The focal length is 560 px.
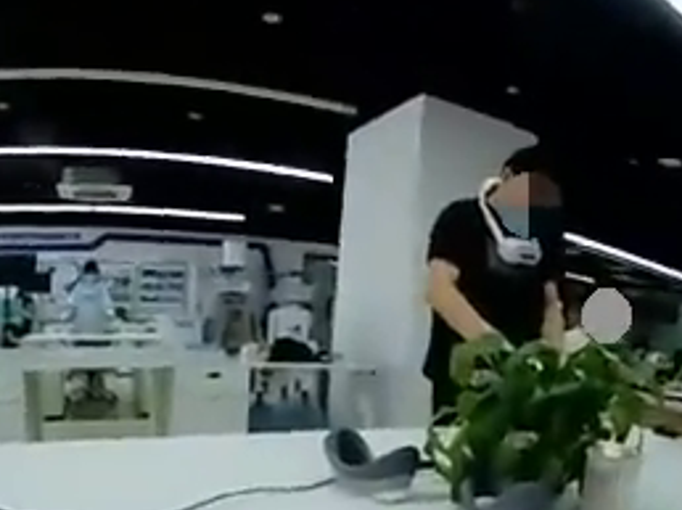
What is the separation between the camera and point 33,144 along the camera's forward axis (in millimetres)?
4209

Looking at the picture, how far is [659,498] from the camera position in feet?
2.736

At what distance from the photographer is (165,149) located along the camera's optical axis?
467.2 centimetres

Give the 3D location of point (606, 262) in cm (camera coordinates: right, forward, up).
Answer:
(224.7, 442.5, 3.7)

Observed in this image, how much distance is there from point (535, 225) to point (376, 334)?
1857 millimetres

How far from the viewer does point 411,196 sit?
130.42 inches

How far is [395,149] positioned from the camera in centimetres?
353.3

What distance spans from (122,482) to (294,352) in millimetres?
2204

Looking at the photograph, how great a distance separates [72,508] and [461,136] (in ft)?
10.379

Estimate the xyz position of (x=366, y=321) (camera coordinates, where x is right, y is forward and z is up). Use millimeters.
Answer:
(161, 3576, -425)

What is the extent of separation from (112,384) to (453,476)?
3900mm

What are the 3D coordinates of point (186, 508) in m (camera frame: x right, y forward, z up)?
(-0.220, 0.693, -0.340)

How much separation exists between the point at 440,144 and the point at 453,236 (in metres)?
1.747

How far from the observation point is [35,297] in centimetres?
459.9

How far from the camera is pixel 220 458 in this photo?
3.167ft

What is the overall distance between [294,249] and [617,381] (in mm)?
5052

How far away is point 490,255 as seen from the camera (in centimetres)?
169.2

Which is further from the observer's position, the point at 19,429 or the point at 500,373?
the point at 19,429

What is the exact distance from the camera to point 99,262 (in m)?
4.996

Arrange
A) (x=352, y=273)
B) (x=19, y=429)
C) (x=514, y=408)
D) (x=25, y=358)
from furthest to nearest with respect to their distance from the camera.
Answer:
(x=352, y=273), (x=25, y=358), (x=19, y=429), (x=514, y=408)

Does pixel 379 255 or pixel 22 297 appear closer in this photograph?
pixel 379 255

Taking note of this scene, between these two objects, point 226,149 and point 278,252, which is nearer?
point 226,149

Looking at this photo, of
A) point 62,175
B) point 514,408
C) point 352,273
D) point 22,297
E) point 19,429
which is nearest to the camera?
point 514,408
